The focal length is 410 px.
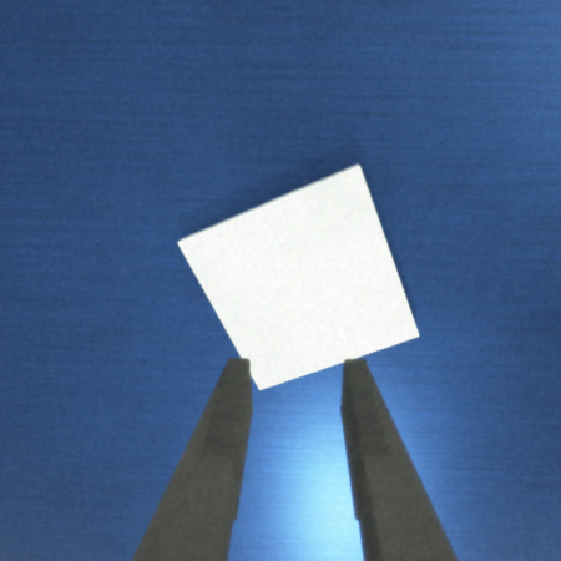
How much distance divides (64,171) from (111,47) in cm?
5.0

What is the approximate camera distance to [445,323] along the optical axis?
18.4 centimetres

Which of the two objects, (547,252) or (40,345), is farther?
(40,345)

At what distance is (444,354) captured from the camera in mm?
190

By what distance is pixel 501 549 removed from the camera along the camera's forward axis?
0.234 m

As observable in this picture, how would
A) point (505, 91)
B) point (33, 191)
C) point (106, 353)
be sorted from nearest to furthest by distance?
point (505, 91) → point (33, 191) → point (106, 353)

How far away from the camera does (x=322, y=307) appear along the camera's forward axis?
0.585 feet

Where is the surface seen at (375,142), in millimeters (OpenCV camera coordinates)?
(37, -52, 159)

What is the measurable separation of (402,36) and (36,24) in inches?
5.03

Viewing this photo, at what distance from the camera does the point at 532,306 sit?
0.177 metres

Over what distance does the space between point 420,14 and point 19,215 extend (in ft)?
0.568

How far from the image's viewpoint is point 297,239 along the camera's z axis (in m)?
0.168

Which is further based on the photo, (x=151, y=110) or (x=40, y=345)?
(x=40, y=345)

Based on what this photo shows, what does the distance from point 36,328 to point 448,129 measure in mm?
200

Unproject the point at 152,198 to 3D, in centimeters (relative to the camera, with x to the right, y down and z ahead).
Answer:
(-5.2, -3.3, 17.4)

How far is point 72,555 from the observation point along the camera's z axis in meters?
0.261

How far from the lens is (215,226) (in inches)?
6.73
